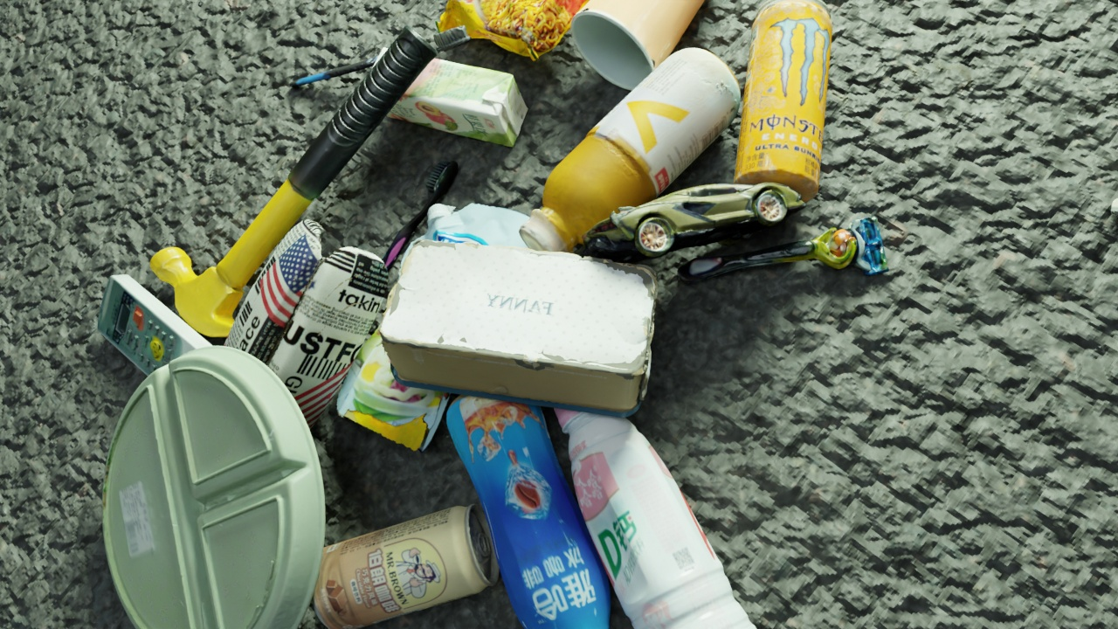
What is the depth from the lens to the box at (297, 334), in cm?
59.8
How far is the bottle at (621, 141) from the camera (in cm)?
57.8
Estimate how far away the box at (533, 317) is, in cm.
51.7
